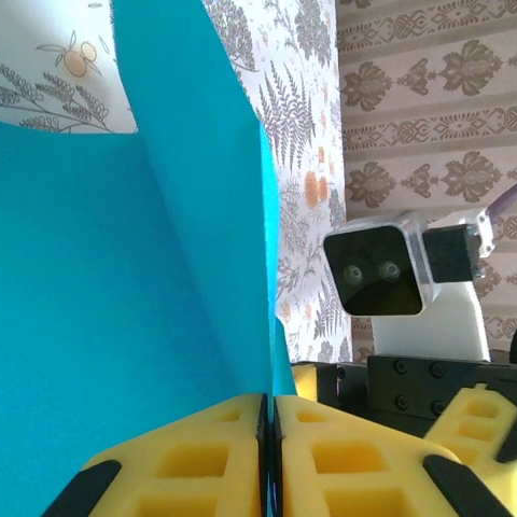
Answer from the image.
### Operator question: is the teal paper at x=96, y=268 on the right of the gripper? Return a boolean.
false

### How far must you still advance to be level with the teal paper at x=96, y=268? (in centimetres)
Measured along the approach axis, the fingertips are short of the teal paper at x=96, y=268 by 8.6 centimetres.

